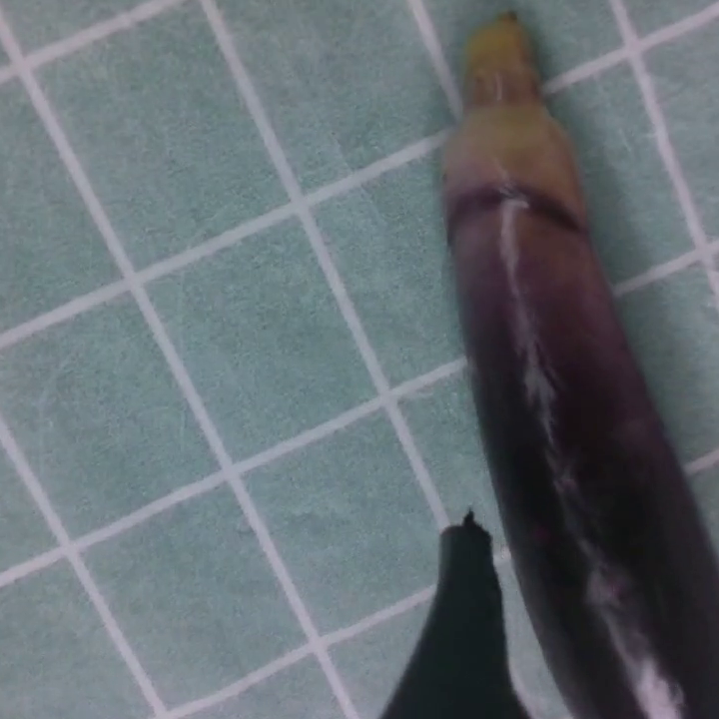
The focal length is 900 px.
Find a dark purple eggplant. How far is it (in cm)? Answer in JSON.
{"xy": [564, 428], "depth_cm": 16.8}
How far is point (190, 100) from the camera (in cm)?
18.7
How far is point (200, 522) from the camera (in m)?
0.204
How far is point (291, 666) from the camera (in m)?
0.214
